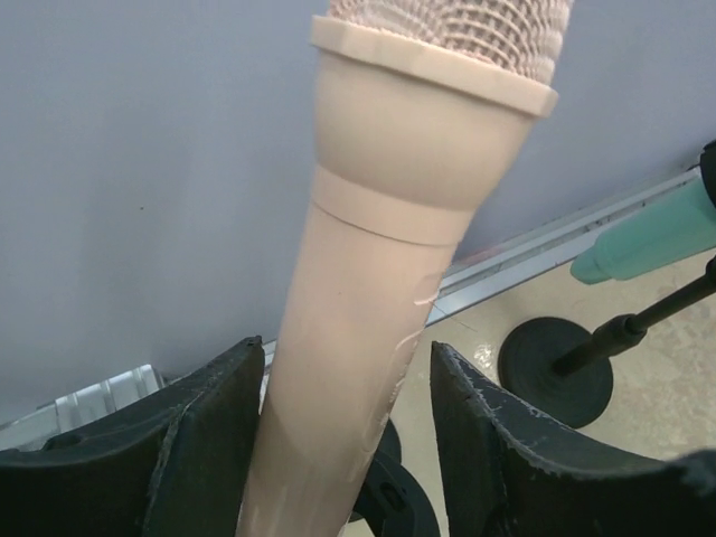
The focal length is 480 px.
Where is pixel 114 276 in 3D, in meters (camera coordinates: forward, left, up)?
(0.317, 0.158, -0.005)

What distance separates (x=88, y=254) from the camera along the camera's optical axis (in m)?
0.287

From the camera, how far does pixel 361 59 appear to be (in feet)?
0.261

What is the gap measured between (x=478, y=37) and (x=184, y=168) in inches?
8.46

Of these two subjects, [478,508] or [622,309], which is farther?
[622,309]

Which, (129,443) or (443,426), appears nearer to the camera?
(129,443)

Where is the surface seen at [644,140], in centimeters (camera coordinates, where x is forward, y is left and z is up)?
(49.7, -30.4, 13.6)

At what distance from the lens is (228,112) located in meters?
0.242

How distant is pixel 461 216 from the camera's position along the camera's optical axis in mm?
96

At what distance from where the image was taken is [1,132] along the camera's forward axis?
0.199 m

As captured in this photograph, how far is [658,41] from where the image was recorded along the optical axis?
351mm

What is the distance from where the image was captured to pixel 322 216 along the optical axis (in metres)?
0.100

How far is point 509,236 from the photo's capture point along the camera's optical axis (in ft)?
1.810

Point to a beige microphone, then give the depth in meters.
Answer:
(395, 280), 0.099 meters

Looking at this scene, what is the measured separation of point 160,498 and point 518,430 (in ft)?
0.194

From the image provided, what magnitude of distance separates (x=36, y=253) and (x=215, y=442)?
0.226 metres

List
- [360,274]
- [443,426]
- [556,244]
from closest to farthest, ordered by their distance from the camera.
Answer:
[360,274], [443,426], [556,244]

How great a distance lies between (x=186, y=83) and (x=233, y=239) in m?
0.138
